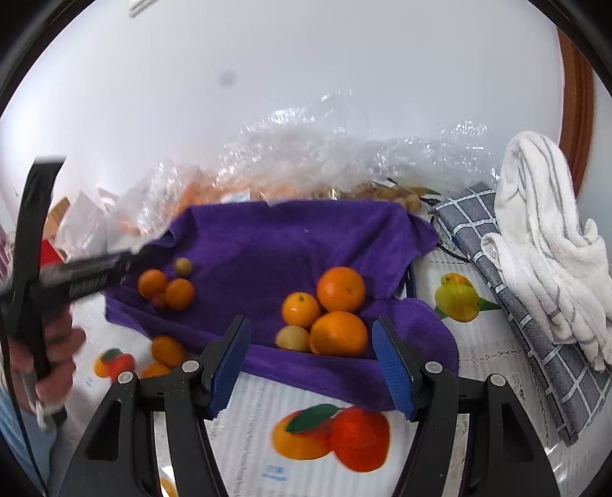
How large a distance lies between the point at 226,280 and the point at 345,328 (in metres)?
0.158

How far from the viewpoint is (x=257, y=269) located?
0.262 m

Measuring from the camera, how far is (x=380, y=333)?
10.0cm

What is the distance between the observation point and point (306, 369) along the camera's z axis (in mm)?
147

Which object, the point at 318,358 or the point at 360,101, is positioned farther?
the point at 360,101

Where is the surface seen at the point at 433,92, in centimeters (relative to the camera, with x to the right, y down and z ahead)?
(18.9, -25.9, 26.1)

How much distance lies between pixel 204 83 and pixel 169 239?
282mm

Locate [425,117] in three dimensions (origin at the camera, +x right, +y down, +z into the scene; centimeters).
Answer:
(18.0, -22.5, 29.2)

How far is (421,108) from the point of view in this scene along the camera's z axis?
0.284 metres

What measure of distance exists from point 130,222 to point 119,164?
0.236 m

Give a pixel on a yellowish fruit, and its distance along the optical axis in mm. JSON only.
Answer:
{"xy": [293, 338], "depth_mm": 168}

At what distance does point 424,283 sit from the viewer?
0.729ft

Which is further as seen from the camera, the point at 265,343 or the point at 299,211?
the point at 299,211

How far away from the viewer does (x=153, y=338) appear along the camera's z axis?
194 mm

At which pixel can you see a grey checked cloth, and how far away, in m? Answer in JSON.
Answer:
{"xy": [479, 255], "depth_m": 0.197}

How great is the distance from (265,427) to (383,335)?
121 mm

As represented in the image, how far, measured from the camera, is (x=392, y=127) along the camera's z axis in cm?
31.5

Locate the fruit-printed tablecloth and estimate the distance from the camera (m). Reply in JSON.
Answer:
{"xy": [329, 432], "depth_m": 0.133}

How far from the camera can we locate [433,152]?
22.2 centimetres

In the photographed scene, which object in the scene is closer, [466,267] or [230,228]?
[466,267]

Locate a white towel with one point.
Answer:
(543,237)
